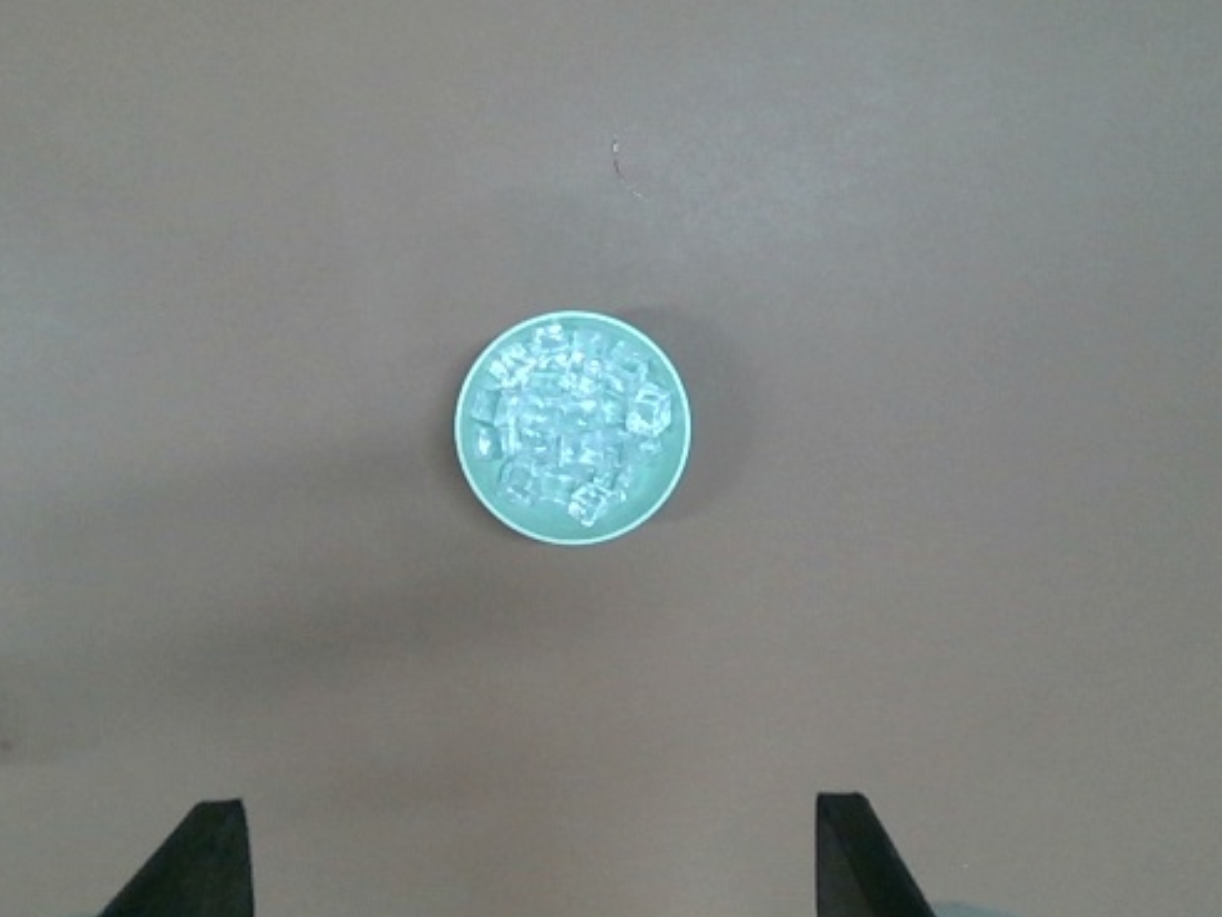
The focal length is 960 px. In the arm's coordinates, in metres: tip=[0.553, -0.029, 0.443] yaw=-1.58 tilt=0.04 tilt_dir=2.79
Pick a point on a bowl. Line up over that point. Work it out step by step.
Bowl: pixel (465, 433)
Where the gripper would land: (581, 457)
Gap right in the picture ≈ -0.066 m
Gap up in the picture ≈ 0.017 m
Picture right, in the arm's axes = (cos(yaw), sin(yaw)) = (cos(-1.58), sin(-1.58)) = (-0.009, -1.000)
Picture up, in the arm's axes = (-sin(yaw), cos(yaw)) = (1.000, -0.009)
Move = gap right · picture right + gap up · picture up = -0.066 · (-0.009, -1.000) + 0.017 · (1.000, -0.009) = (0.018, 0.066) m
Target = tip + move = (0.553, -0.029) + (0.018, 0.066) = (0.571, 0.037) m
Distance to move = √(0.018² + 0.066²) = 0.068 m
Lined up already (within 0.02 m)? 0.068 ≥ 0.02, so no
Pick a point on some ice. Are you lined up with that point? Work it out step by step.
Ice: pixel (570, 423)
Where the gripper would land: (581, 457)
Gap right in the picture ≈ -0.006 m
Gap up in the picture ≈ 0.020 m
Picture right, in the arm's axes = (cos(yaw), sin(yaw)) = (cos(-1.58), sin(-1.58)) = (-0.009, -1.000)
Picture up, in the arm's axes = (-sin(yaw), cos(yaw)) = (1.000, -0.009)
Move = gap right · picture right + gap up · picture up = -0.006 · (-0.009, -1.000) + 0.020 · (1.000, -0.009) = (0.020, 0.006) m
Target = tip + move = (0.553, -0.029) + (0.020, 0.006) = (0.573, -0.023) m
Distance to move = √(0.020² + 0.006²) = 0.021 m
Lined up (within 0.02 m)? 0.021 ≥ 0.02, so no
